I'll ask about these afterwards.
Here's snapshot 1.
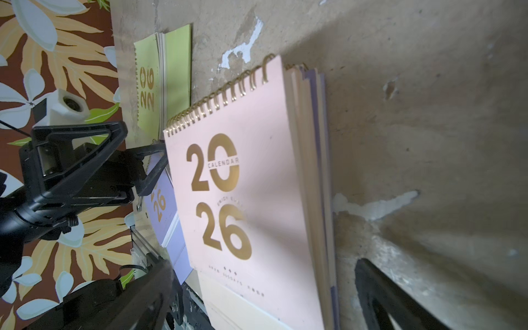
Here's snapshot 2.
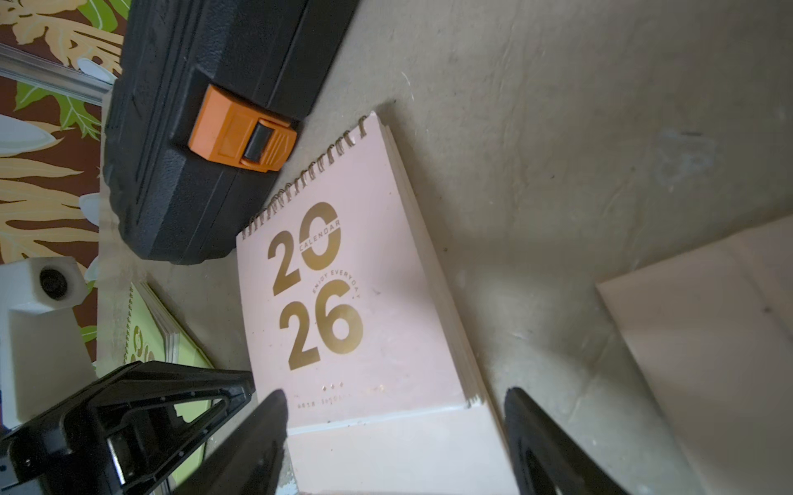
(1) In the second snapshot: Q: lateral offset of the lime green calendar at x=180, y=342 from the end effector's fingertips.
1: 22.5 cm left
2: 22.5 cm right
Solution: 1
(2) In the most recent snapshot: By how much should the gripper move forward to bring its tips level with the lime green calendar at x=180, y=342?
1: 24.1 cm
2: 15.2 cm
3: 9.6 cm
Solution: 2
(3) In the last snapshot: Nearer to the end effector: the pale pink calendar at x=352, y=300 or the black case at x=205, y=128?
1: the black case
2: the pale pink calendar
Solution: 2
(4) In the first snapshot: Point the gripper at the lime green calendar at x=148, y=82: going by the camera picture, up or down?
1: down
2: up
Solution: 2
